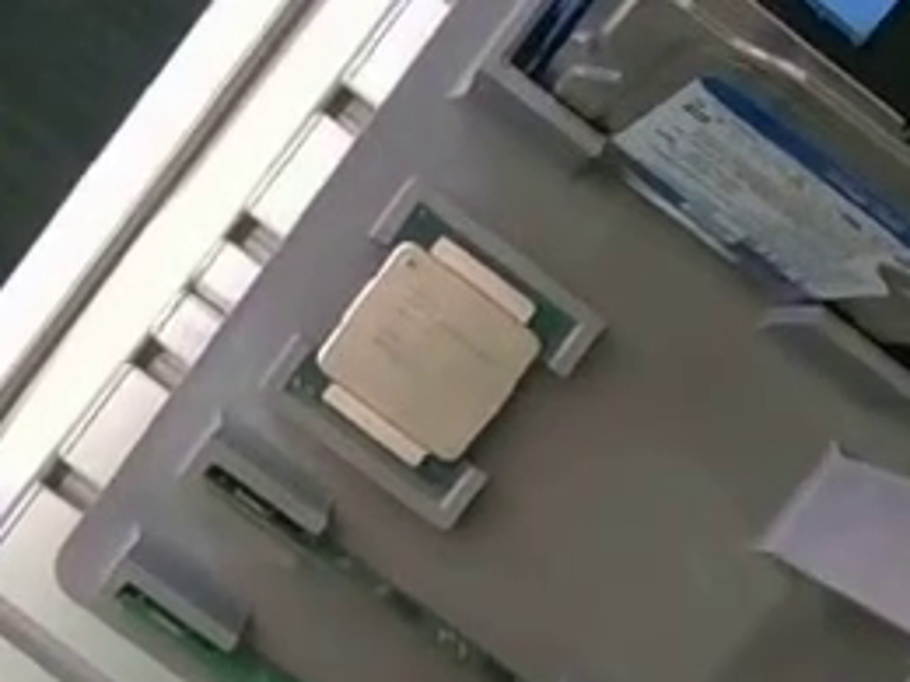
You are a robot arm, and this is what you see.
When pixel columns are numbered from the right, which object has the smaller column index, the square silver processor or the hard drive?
the hard drive
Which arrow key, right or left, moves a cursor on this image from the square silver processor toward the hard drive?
right
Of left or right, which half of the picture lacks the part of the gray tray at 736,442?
left
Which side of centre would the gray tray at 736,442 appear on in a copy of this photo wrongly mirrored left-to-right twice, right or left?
right
